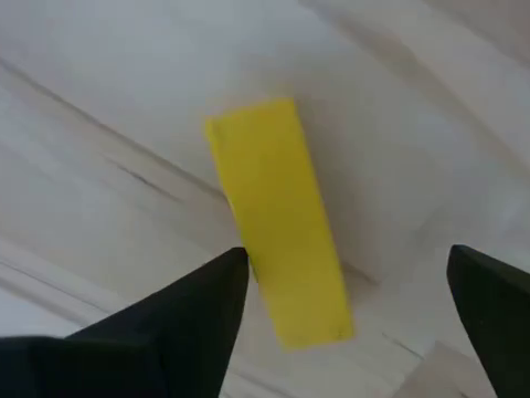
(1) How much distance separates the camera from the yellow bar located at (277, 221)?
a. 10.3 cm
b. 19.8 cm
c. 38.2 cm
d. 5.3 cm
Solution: a
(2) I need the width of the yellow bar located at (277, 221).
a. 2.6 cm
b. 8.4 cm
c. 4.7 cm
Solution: a
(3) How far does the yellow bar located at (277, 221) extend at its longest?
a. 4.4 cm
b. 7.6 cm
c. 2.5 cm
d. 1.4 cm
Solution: b
